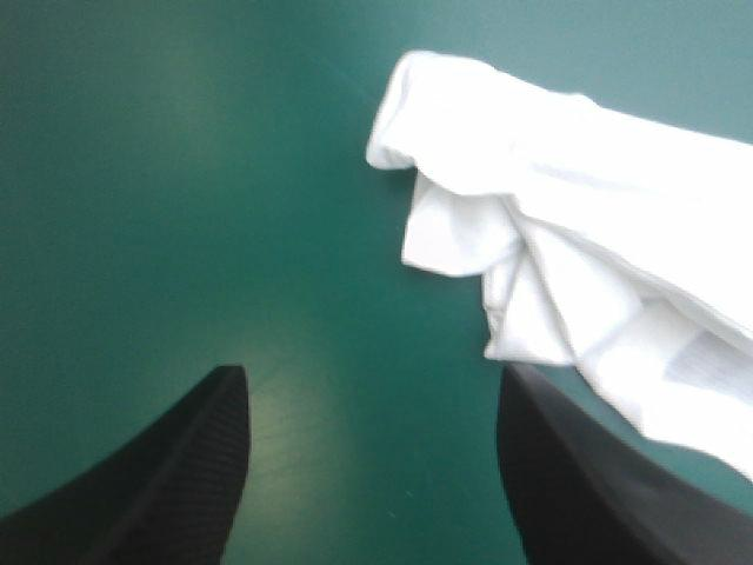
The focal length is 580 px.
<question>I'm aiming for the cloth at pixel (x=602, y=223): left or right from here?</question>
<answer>For the cloth at pixel (x=602, y=223), it's right.</answer>
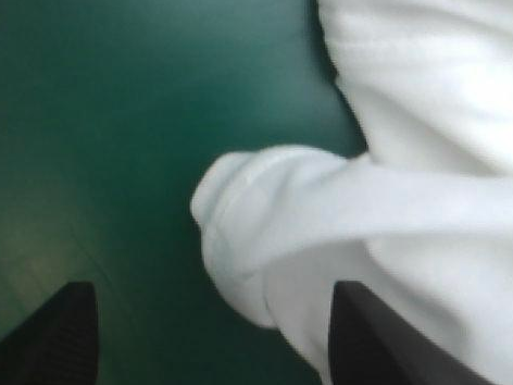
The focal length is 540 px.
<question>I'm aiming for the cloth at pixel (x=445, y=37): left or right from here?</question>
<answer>For the cloth at pixel (x=445, y=37), it's right.</answer>
